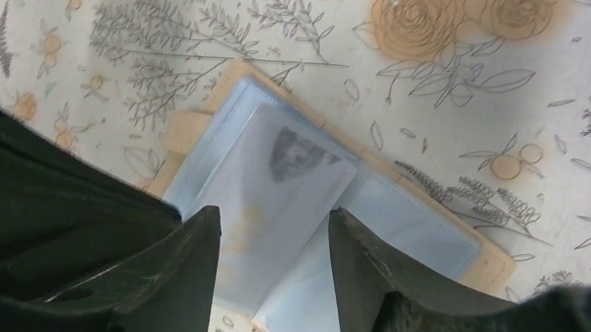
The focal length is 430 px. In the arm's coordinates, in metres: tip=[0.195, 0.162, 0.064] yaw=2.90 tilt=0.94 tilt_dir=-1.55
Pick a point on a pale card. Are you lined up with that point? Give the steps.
Pale card: pixel (289, 174)
Spot straight below the gripper: (305, 207)
Gap right in the picture ≈ -0.005 m
Gap up in the picture ≈ 0.014 m
Picture right, in the arm's axes = (cos(yaw), sin(yaw)) = (cos(2.90), sin(2.90)) = (-0.971, 0.239)
Picture up, in the arm's axes = (-sin(yaw), cos(yaw)) = (-0.239, -0.971)
Move = gap right · picture right + gap up · picture up = -0.005 · (-0.971, 0.239) + 0.014 · (-0.239, -0.971) = (0.002, -0.015) m
Target = tip + move = (0.195, 0.162) + (0.002, -0.015) = (0.197, 0.147) m
Length of the move = √(0.002² + (-0.015)²) = 0.015 m
Lined up (within 0.02 m)? 0.015 < 0.02, so yes
